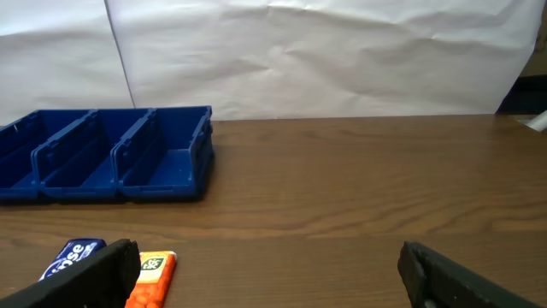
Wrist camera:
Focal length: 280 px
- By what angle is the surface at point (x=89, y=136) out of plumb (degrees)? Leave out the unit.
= 0
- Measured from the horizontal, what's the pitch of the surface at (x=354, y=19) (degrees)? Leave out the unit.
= 89
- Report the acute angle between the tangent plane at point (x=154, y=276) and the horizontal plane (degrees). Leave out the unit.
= 2
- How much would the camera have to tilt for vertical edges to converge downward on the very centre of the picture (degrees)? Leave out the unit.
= 60
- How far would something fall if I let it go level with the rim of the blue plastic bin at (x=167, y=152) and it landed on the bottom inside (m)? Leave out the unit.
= 0.079
